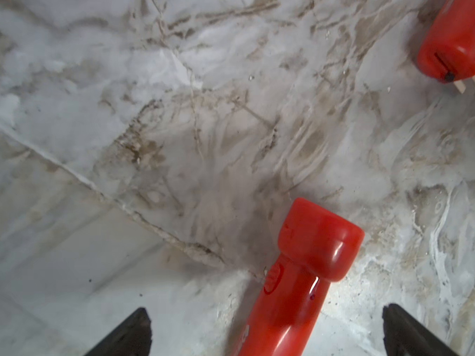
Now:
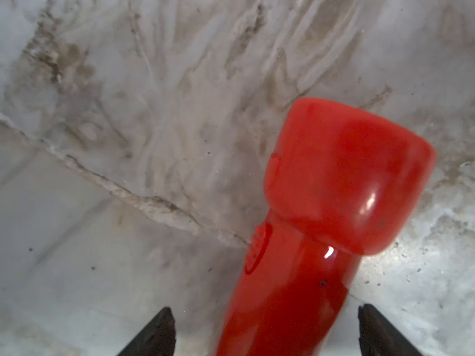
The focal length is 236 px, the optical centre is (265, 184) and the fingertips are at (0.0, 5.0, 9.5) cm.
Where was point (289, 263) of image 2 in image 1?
[294, 287]
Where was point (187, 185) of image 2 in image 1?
[220, 236]
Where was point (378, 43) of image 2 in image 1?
[337, 163]
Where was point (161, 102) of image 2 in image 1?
[208, 182]
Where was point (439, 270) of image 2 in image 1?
[370, 294]
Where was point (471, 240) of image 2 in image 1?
[386, 276]
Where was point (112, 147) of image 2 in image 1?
[170, 208]
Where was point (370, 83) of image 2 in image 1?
[332, 183]
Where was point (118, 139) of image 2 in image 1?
[174, 203]
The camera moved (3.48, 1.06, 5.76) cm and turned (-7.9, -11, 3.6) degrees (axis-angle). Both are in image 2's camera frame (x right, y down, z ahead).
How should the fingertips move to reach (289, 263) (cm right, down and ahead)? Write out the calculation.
In image 1: (294, 287)
Lens distortion: small
Corrected for the turn = (294, 287) rotated by (7.9, 11, -3.6) degrees = (345, 250)
Parallax in x = 345 − 289 = 56 px
Pixels from centre = 345 − 265 = 80 px
Depth = (focal length × move right − pixels from centre × move ahead) ÷ parallax = (236 × 3.48 − 80 × 5.76) ÷ 56 = (821.28 − 460.8) ÷ 56 = 360.48 ÷ 56 = 6.4 cm
Right of the camera ≈ 0.7 cm
Down from the camera ≈ 2.0 cm
From the fingertips = (right, down, depth) − fingertips = (0.7, 2.0, 6.4) − (0.0, 5.0, 9.5) = (0.7, -3.0, -3.1) cm
Between the fingers? no
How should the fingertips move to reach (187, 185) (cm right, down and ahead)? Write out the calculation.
In image 1: (220, 236)
Lens distortion: small
Corrected for the turn = (220, 236) rotated by (7.9, 11, -3.6) degrees = (269, 203)
Parallax in x = 269 − 187 = 82 px
Pixels from centre = 269 − 265 = 4 px
Depth = (focal length × move right − pixels from centre × move ahead) ÷ parallax = (236 × 3.48 − 4 × 5.76) ÷ 82 = (821.28 − 23.04) ÷ 82 = 798.24 ÷ 82 = 9.7 cm
Right of the camera = (x − centre x) × depth ÷ focal length = (187 − 265) × 9.7 ÷ 236 = -3.2 cm
Down from the camera = (y − centre y) × depth ÷ focal length = (185 − 184) × 9.7 ÷ 236 = 0.0 cm
From the fingertips = (right, down, depth) − fingertips = (-3.2, 0.0, 9.7) − (0.0, 5.0, 9.5) = (-3.2, -5.0, 0.2) cm
Between the fingers? no
